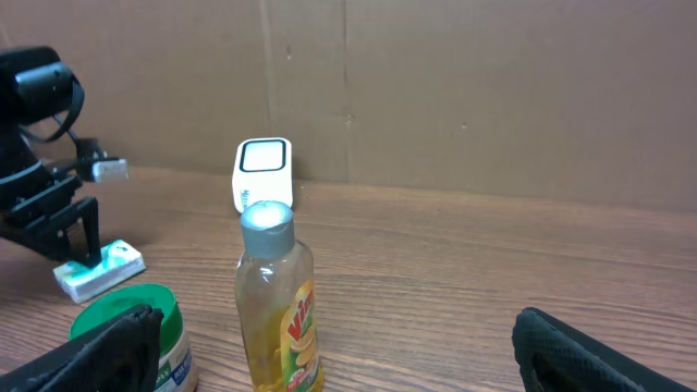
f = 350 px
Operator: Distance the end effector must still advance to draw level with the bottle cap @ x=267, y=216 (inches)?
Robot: 4.3 inches.
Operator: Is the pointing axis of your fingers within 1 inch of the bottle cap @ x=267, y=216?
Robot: No.
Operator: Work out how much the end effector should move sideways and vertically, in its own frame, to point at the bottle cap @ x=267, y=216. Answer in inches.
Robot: Left 1.8 inches; down 1.0 inches.
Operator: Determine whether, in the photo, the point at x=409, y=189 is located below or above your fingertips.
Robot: Above.
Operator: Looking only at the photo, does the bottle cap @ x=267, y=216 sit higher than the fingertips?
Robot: Yes.
